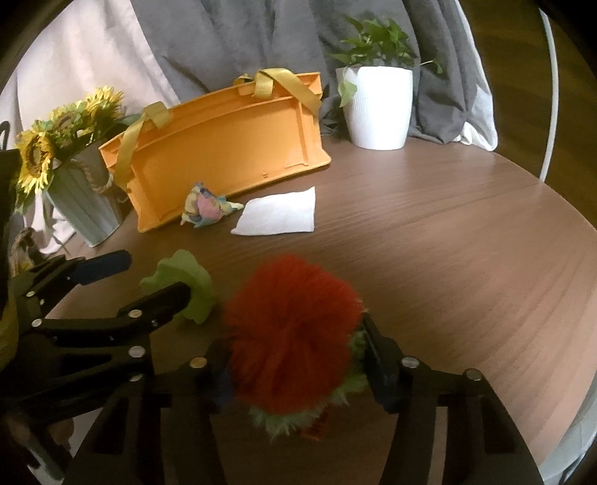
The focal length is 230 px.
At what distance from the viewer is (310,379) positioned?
0.078 metres

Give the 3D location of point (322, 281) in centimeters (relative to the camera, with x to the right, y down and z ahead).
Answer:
(0.9, 1.1, 10.0)

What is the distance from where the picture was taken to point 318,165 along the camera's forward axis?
0.292 meters

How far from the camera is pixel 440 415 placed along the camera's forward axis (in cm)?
8.6

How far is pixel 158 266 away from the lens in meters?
0.127

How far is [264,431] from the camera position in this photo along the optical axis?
0.096 meters

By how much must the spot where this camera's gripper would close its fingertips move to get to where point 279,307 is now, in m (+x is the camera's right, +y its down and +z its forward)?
(-0.011, -0.015, -0.036)

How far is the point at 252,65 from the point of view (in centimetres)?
32.9

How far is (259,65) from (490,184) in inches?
18.34

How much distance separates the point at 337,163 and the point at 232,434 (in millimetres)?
343

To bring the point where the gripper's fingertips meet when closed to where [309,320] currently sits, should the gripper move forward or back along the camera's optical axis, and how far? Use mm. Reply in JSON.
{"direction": "back", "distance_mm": 40}

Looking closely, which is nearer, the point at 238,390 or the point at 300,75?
the point at 238,390

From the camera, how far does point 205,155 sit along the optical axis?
23.8cm

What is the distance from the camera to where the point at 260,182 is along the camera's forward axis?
280 millimetres

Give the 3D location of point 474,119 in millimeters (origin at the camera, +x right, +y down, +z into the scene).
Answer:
(397, -316, 344)

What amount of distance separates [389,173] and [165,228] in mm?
310

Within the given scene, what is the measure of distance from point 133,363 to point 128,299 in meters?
0.164

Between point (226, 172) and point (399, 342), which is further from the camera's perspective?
point (226, 172)

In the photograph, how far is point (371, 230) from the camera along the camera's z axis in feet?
0.663

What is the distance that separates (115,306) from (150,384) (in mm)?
179

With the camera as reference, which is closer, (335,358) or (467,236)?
(335,358)

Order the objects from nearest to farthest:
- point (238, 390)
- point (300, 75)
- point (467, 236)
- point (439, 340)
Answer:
point (238, 390)
point (439, 340)
point (467, 236)
point (300, 75)

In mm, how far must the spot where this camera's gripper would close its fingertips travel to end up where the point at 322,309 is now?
41

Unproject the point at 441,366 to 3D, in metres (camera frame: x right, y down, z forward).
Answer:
(0.082, 0.065, 0.106)

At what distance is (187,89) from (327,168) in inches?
14.61

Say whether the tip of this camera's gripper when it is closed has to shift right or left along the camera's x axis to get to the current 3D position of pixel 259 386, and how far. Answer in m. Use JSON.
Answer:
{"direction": "left", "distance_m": 0.018}

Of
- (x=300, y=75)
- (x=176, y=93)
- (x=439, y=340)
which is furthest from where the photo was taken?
(x=176, y=93)
